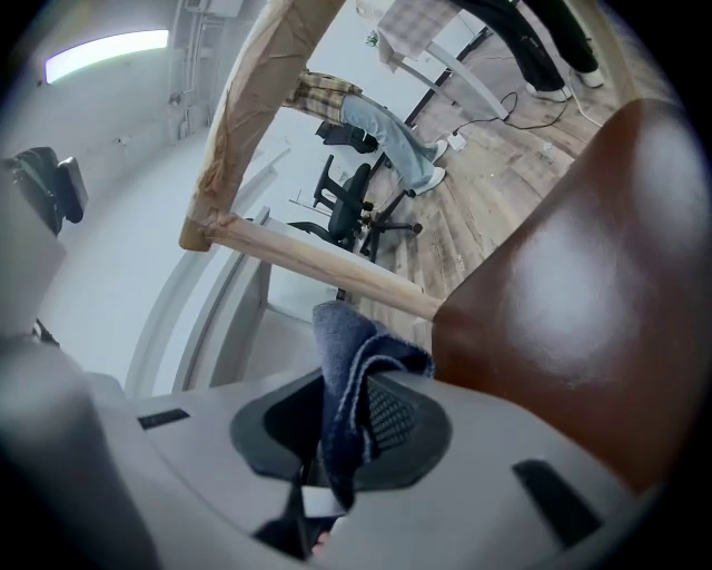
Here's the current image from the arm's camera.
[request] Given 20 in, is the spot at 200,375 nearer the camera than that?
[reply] yes
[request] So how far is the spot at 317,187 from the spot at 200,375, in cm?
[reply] about 87.3 cm
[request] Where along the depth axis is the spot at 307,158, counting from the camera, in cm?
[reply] about 233.5 cm
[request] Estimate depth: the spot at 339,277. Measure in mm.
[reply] about 138 mm
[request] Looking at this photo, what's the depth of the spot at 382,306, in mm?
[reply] about 1031 mm
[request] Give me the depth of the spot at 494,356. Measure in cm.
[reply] about 10.0 cm
